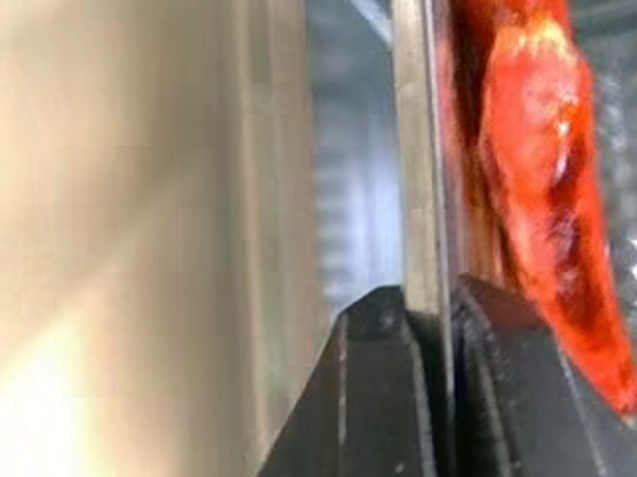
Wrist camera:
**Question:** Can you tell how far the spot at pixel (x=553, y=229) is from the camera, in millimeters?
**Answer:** 111 millimeters.

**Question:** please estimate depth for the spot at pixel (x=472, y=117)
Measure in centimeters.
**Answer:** 11.2 centimeters.

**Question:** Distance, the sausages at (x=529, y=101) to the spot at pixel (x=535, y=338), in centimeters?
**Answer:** 4.4 centimeters.

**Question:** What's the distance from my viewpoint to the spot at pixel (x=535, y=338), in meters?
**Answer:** 0.071 meters.

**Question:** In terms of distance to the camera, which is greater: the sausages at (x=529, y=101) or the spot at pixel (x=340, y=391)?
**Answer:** The sausages at (x=529, y=101).

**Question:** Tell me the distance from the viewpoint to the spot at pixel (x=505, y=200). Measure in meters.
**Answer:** 0.109 meters.

